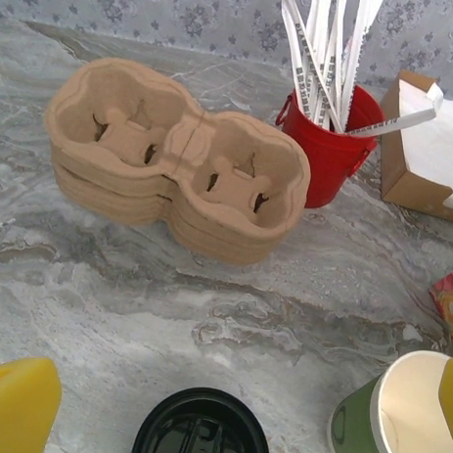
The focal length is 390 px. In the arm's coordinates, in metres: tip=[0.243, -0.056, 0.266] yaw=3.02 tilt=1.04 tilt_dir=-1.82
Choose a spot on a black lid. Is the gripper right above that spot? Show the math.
Black lid: pixel (200, 430)
Going straight down, the gripper lands at: (190, 446)
Offset right in the image ~ 0.006 m
Offset up in the image ~ 0.010 m
Image right, in the arm's axes = (cos(yaw), sin(yaw)) = (cos(3.02), sin(3.02)) = (-0.993, 0.121)
Image up, in the arm's axes = (-sin(yaw), cos(yaw)) = (-0.121, -0.993)
Move = offset right * image right + offset up * image up = 0.006 * (-0.993, 0.121) + 0.010 * (-0.121, -0.993) = (-0.007, -0.009) m
New position = tip + move = (0.243, -0.056) + (-0.007, -0.009) = (0.236, -0.065) m
Distance to move = sqrt((-0.007)**2 + (-0.009)**2) = 0.011 m
Lined up (within 0.02 m)? 0.011 < 0.02, so yes
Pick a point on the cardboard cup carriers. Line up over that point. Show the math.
Cardboard cup carriers: pixel (179, 161)
Going straight down, the gripper lands at: (190, 446)
Offset right in the image ~ -0.029 m
Offset up in the image ~ 0.193 m
Image right, in the arm's axes = (cos(yaw), sin(yaw)) = (cos(3.02), sin(3.02)) = (-0.993, 0.121)
Image up, in the arm's axes = (-sin(yaw), cos(yaw)) = (-0.121, -0.993)
Move = offset right * image right + offset up * image up = -0.029 * (-0.993, 0.121) + 0.193 * (-0.121, -0.993) = (0.005, -0.195) m
New position = tip + move = (0.243, -0.056) + (0.005, -0.195) = (0.248, -0.251) m
Distance to move = sqrt(0.005**2 + (-0.195)**2) = 0.195 m
Lined up before the move (within 0.02 m)? 0.195 >= 0.02, so no
